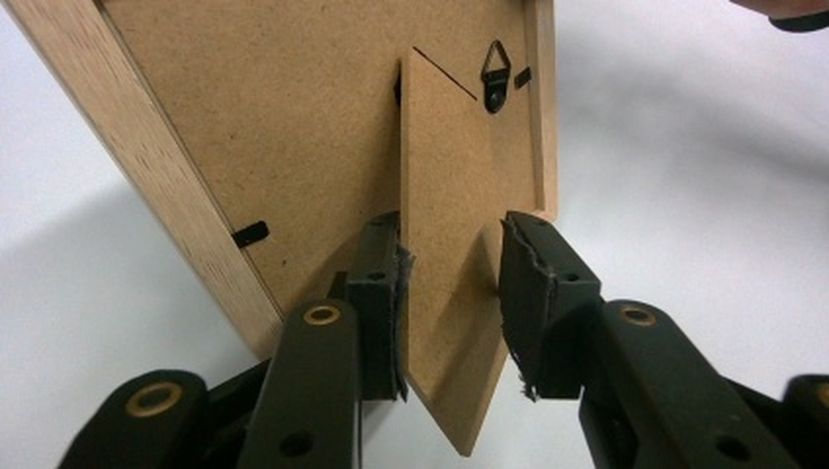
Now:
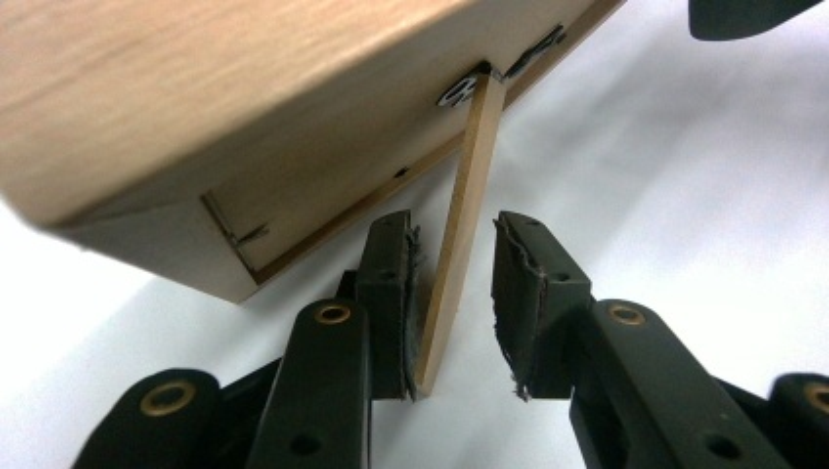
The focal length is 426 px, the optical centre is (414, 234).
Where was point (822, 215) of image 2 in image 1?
[702, 281]
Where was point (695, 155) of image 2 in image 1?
[602, 220]
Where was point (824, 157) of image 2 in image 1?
[706, 225]
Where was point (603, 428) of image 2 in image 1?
on the gripper
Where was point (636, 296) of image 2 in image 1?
hidden
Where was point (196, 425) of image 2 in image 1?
on the gripper
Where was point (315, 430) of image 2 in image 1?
on the gripper
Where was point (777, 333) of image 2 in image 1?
hidden
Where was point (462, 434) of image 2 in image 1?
out of view
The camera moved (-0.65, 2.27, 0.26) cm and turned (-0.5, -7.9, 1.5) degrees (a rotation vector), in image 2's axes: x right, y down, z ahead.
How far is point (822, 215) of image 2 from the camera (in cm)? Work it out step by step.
Same point in image 1: (702, 281)
Lens distortion: small
Without the rotation = (702, 281) rotated by (0.5, 7.9, -1.5) degrees = (798, 273)
Disparity in y = 273 - 215 = 58 px
Pixels from centre = 273 - 234 = 39 px
Depth = (focal length * move down - pixels from centre * move ahead) / disparity = (426 * 2.27 - 39 * 0.26) / 58 = (967.02 - 10.14) / 58 = 956.88 / 58 = 16.5 cm
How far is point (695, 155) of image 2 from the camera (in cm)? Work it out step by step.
Same point in image 1: (602, 220)
Lens distortion: small
Without the rotation = (602, 220) rotated by (0.5, 7.9, -1.5) degrees = (677, 209)
Disparity in y = 209 - 155 = 54 px
Pixels from centre = 209 - 234 = -25 px
Depth = (focal length * move down - pixels from centre * move ahead) / disparity = (426 * 2.27 - (-25) * 0.26) / 54 = (967.02 - (-6.5)) / 54 = 973.52 / 54 = 18.0 cm
